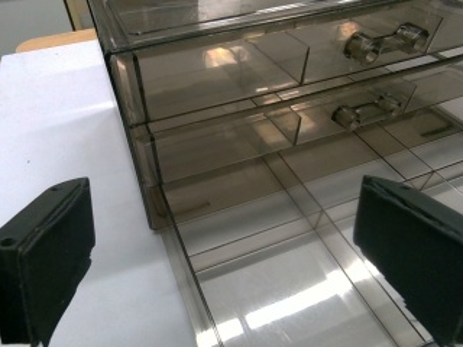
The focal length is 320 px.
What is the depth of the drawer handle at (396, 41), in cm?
13.9
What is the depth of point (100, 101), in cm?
27.3
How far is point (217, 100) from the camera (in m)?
0.14
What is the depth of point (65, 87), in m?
0.29
